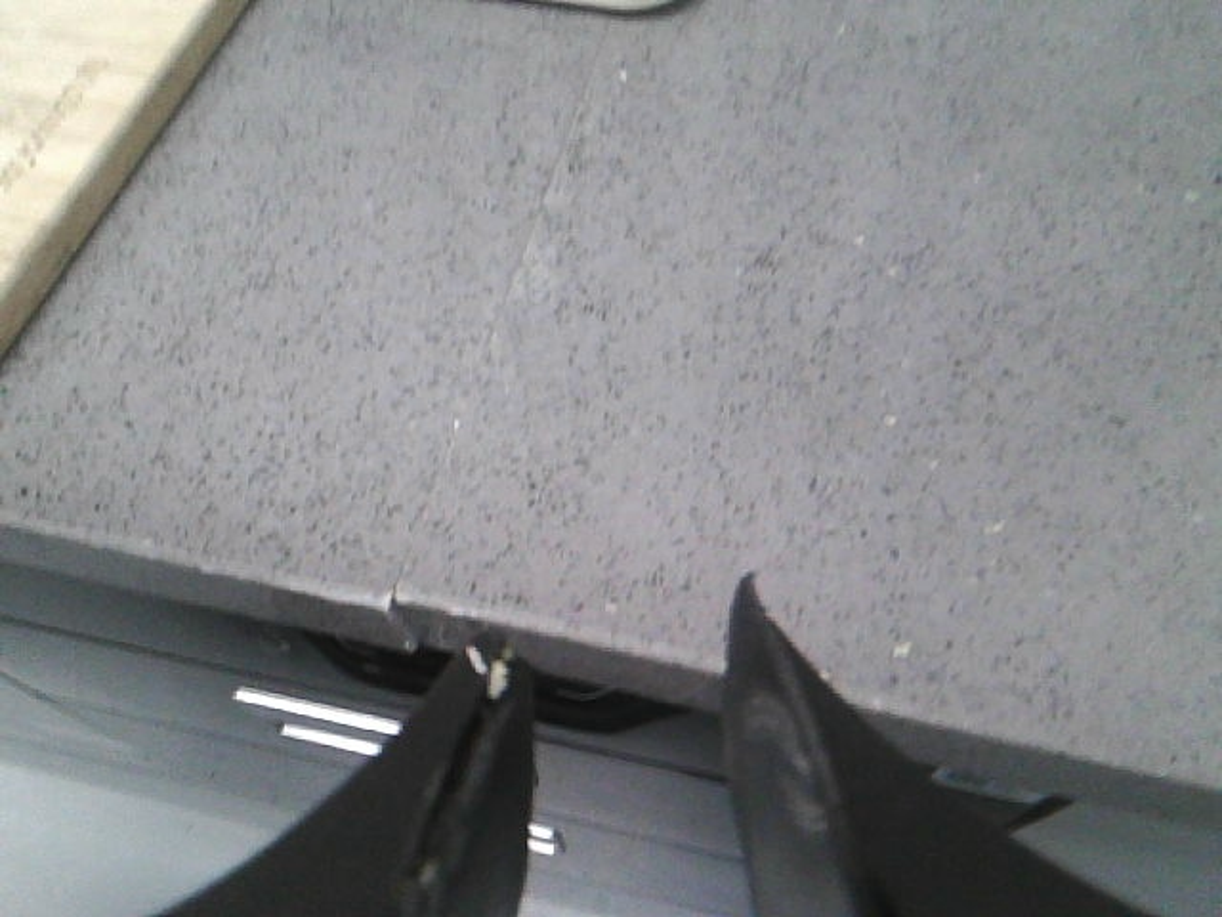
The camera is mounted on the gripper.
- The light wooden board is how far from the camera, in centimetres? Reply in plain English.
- About 36.8 centimeters from the camera.
